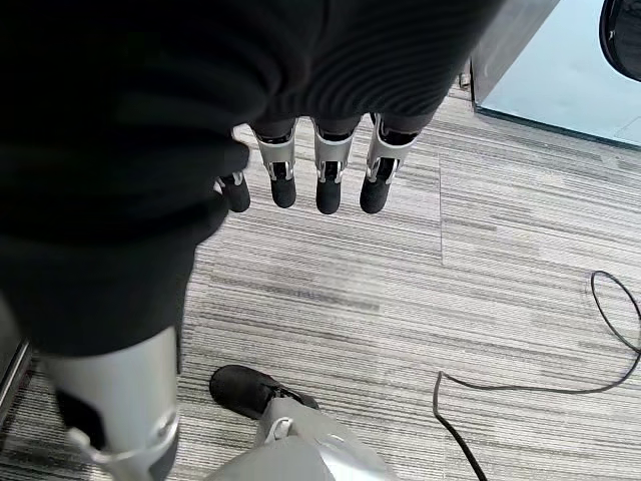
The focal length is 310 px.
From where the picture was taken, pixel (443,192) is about 71.6 cm away.
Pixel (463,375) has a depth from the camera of 56.9 cm.
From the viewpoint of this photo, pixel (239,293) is 56.9 cm away.
